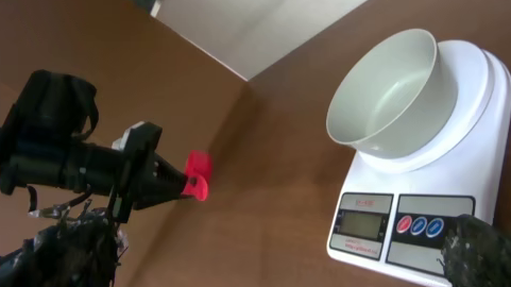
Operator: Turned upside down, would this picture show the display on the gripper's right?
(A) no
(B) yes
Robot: A
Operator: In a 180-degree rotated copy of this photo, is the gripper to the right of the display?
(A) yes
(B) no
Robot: A
